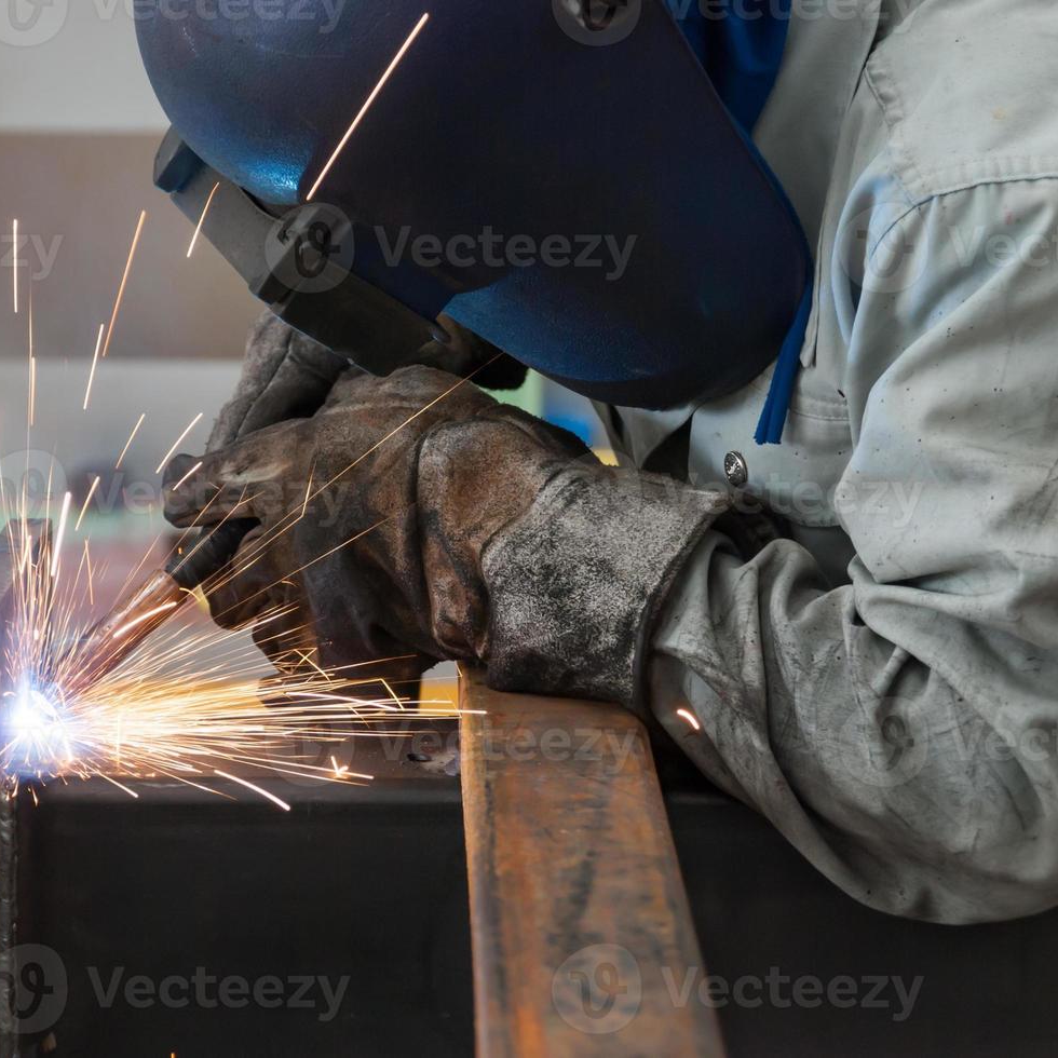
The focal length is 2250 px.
(1) What's the z-distance of the leather welding glove located at (442, 538) from the camera?
Options: 1210 mm | 5708 mm | 2628 mm | 12398 mm
Solution: 1210 mm
(2) Need depth of the glove cuff from the camera.
Options: 2344 mm | 4752 mm | 1156 mm
Solution: 1156 mm
(3) How far from the leather welding glove located at (442, 538) is the glove cuff located at (588, 579)?
Options: 380 mm | 189 mm | 94 mm | 47 mm
Solution: 94 mm
(4) Report the depth value at pixel (618, 251).
Options: 591 mm | 1177 mm
Solution: 1177 mm
(5) Can you tell how far pixel (898, 147) is from the camera?
Options: 1093 mm | 655 mm
Solution: 1093 mm
(6) Find the depth of pixel (764, 312).
Options: 2246 mm | 1206 mm
Solution: 1206 mm
(7) What's the camera's distance to pixel (494, 791)?
Options: 1636 mm | 2492 mm | 1075 mm | 706 mm
Solution: 1075 mm
